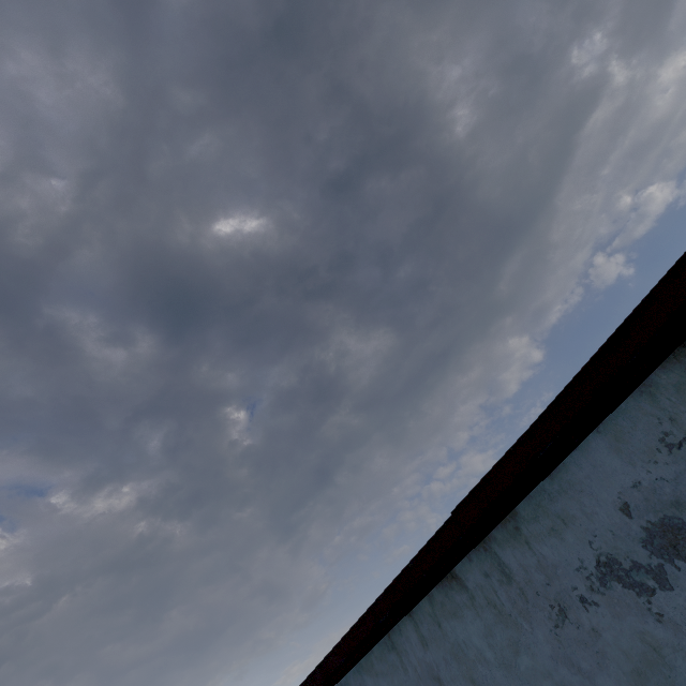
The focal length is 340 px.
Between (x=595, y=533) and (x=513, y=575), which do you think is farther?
(x=513, y=575)

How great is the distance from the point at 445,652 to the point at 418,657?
1.25 feet

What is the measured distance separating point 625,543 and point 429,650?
2075 millimetres

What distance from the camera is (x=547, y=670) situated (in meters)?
2.27

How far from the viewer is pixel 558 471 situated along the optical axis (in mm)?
2299

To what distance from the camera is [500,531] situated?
260cm

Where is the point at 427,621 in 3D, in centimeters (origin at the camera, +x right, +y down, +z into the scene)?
(76, 250, 308)

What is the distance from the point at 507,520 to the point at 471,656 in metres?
1.19

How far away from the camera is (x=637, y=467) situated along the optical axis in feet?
6.46

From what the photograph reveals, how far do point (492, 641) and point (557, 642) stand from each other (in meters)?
0.54

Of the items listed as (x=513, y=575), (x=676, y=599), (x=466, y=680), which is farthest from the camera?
(x=466, y=680)

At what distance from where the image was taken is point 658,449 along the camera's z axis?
1899mm

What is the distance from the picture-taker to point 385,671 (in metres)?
3.46

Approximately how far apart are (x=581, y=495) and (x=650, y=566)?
1.41 ft

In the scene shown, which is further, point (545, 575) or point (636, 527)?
point (545, 575)

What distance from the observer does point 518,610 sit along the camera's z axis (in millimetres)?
2447

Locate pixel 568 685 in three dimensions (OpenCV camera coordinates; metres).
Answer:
(1.42, 2.16, 2.16)

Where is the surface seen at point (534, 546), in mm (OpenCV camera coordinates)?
(1334, 1416, 2391)

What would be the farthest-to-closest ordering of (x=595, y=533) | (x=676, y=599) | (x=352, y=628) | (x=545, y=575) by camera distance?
(x=352, y=628), (x=545, y=575), (x=595, y=533), (x=676, y=599)

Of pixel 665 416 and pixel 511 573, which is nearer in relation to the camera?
pixel 665 416

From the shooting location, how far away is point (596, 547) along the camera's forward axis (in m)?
2.10

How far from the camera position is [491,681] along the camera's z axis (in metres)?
2.57

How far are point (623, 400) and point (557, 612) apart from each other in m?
1.46
